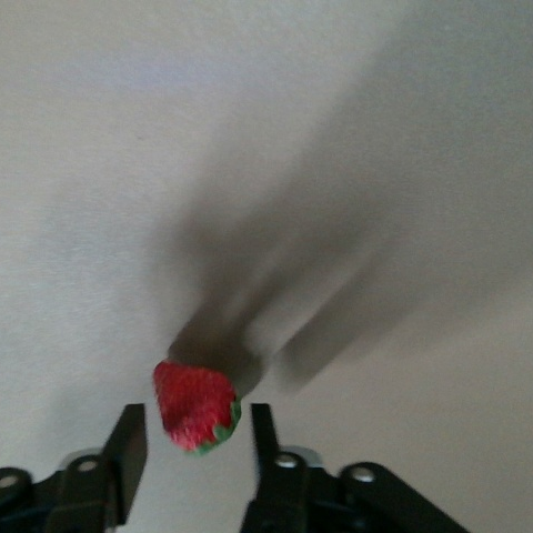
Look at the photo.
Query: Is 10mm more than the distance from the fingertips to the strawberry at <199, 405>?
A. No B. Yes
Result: A.
